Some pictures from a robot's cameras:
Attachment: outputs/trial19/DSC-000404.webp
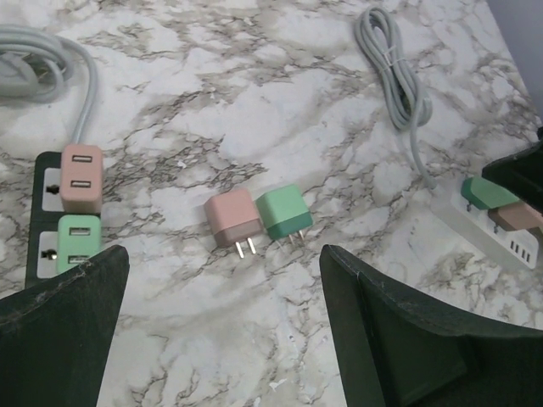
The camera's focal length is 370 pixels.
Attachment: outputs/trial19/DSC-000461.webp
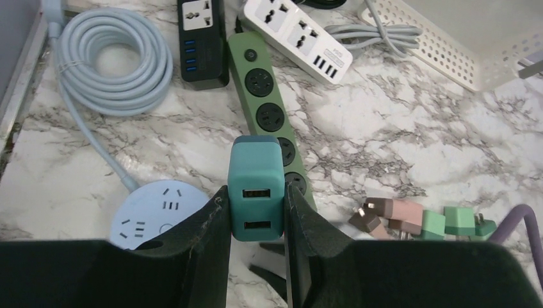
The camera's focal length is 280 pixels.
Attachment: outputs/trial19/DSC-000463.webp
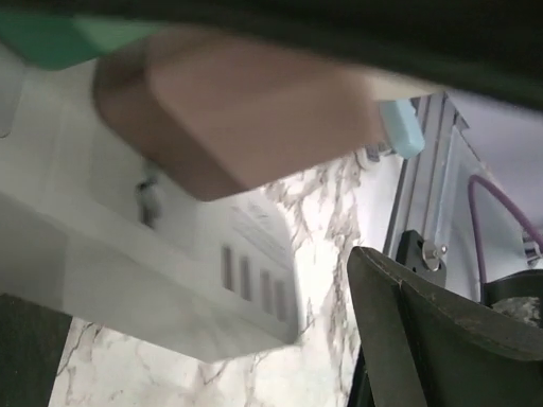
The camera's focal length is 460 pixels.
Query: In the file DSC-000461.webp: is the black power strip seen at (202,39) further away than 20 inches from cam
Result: no
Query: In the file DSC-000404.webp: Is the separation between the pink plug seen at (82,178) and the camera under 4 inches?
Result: no
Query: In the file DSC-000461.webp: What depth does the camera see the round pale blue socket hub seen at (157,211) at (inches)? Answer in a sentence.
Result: Along the camera's viewing axis, the round pale blue socket hub seen at (157,211) is 11.4 inches out.
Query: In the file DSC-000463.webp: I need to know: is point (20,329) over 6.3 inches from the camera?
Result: no
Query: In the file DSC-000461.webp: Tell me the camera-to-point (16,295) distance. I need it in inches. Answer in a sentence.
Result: Measured from the camera, point (16,295) is 1.2 inches away.
